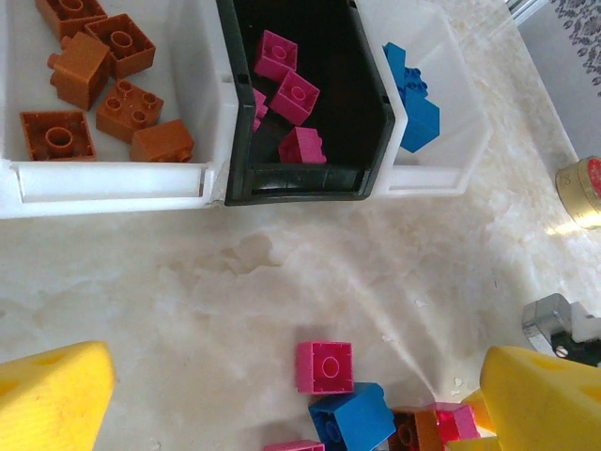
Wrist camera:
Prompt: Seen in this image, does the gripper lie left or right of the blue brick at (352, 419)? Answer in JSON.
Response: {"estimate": "left"}

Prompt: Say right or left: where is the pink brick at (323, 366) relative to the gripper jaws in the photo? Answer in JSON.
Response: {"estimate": "right"}

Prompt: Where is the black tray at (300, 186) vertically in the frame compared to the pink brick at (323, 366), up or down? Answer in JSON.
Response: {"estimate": "up"}

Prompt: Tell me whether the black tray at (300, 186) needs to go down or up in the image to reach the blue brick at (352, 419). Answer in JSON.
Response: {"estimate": "down"}

